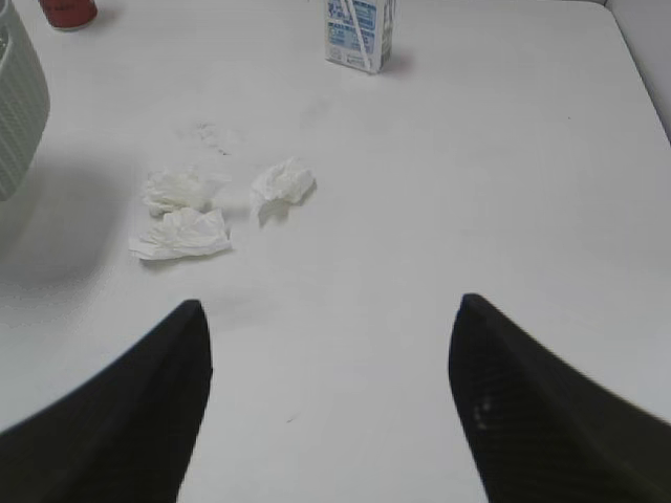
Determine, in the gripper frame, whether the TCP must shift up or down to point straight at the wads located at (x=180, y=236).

down

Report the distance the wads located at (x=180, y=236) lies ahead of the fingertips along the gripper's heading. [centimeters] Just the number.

24.0

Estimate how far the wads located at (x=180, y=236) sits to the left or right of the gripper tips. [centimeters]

left: 10.5

